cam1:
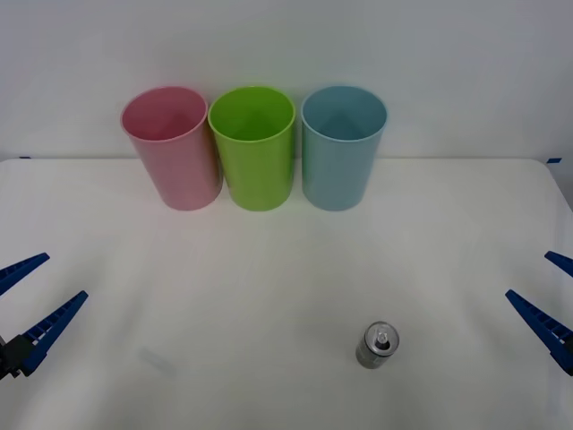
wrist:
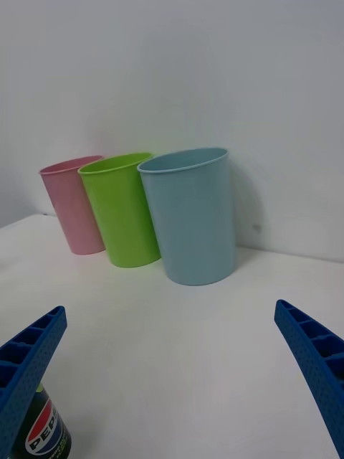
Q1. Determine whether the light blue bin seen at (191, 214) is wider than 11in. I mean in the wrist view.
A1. No.

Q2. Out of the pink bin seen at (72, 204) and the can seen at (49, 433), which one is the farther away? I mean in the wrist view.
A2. Farther: the pink bin

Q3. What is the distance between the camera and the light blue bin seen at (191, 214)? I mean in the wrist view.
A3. Depth: 18.3in.

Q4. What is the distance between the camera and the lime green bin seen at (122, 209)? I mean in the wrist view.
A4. The camera is 22.6in from the lime green bin seen at (122, 209).

